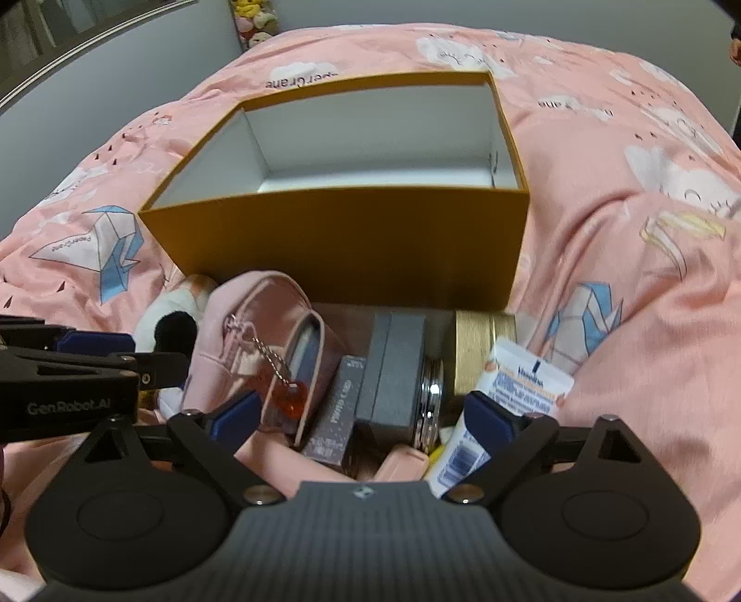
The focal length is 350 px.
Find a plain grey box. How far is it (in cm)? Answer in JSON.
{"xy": [389, 391], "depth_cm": 18.5}
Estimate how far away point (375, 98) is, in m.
0.305
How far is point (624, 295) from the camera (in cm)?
15.5
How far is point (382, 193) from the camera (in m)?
0.179
